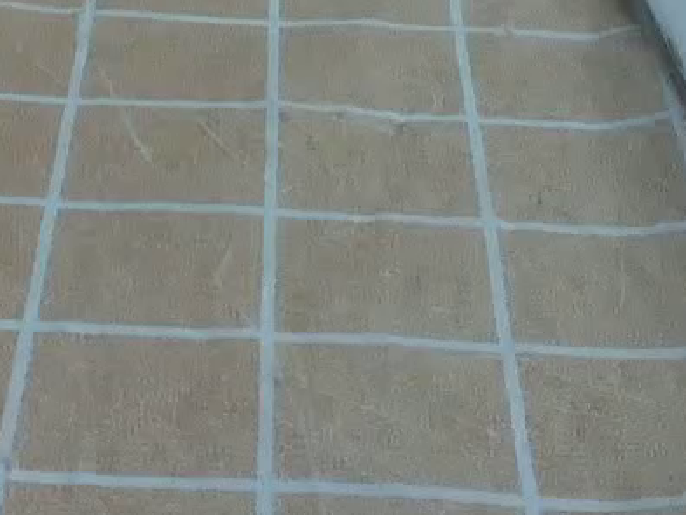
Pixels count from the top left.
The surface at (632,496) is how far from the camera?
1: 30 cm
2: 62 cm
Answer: 1
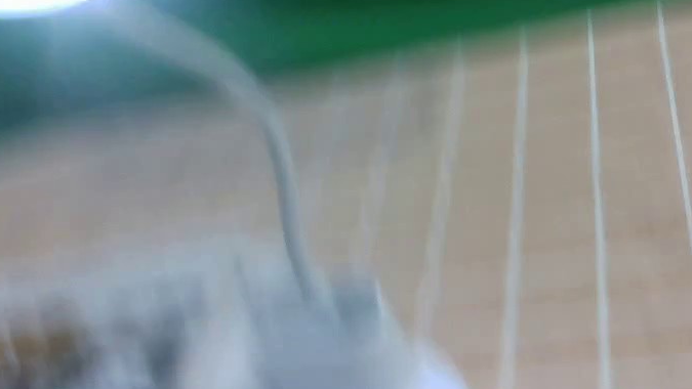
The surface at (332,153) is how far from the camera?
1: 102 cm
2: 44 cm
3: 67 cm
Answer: 3
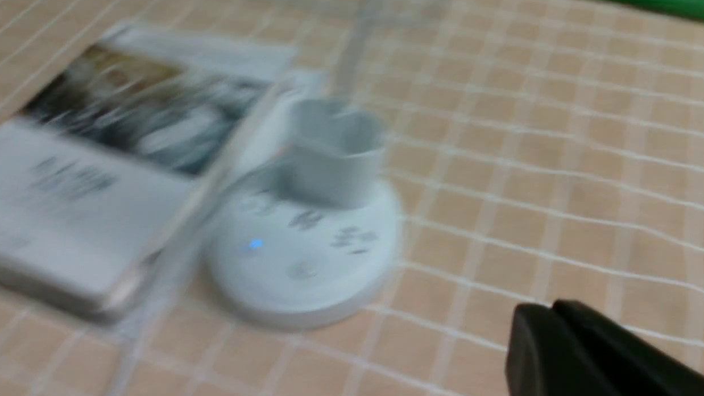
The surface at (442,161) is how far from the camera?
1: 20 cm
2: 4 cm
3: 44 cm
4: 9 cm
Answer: 3
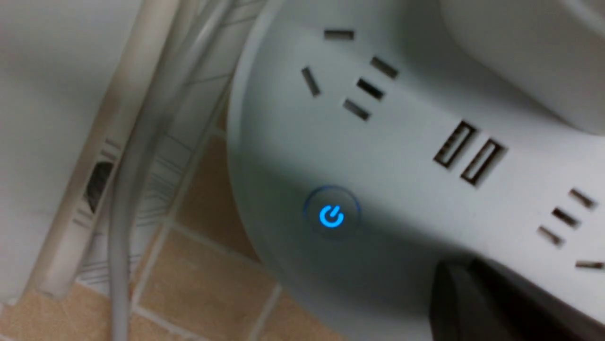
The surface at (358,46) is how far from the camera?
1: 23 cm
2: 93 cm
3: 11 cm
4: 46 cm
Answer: 3
